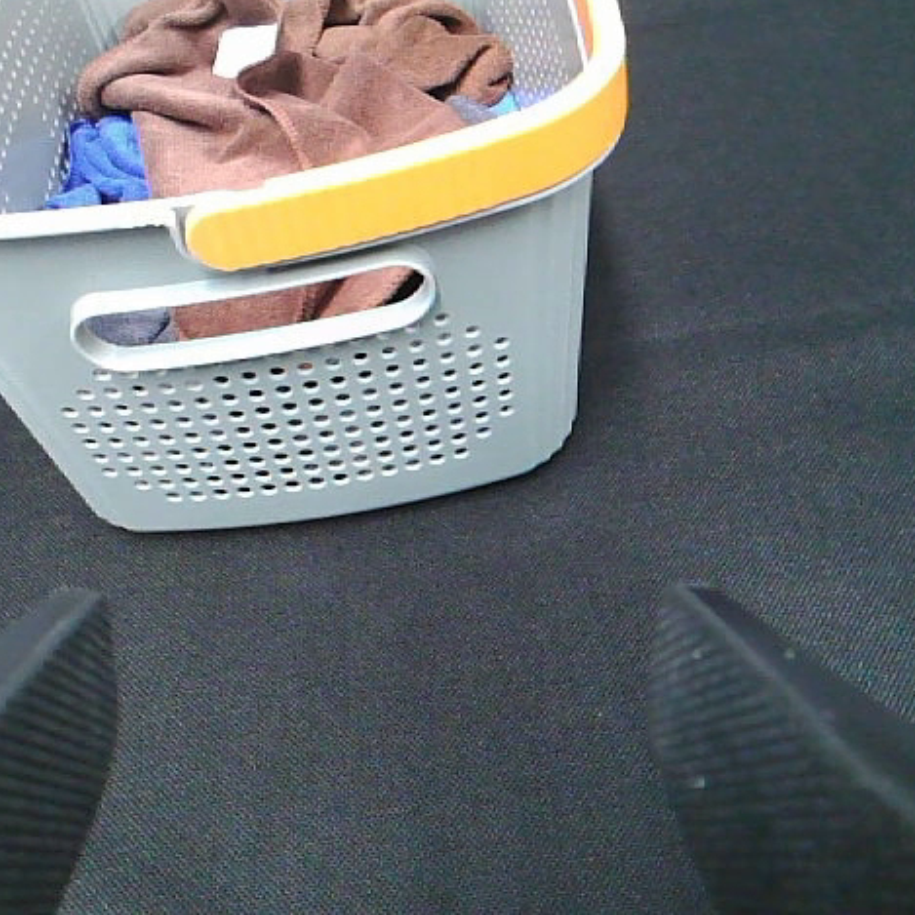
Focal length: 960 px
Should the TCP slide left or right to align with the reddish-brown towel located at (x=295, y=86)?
Hmm, left.
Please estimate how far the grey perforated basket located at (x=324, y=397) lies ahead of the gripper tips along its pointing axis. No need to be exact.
It's 233 mm.
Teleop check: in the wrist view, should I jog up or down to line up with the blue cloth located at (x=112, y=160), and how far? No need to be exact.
Approximately 13 mm up.
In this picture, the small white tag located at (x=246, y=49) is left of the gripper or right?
The answer is left.
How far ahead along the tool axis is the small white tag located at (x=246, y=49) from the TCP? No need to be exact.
Still 418 mm.
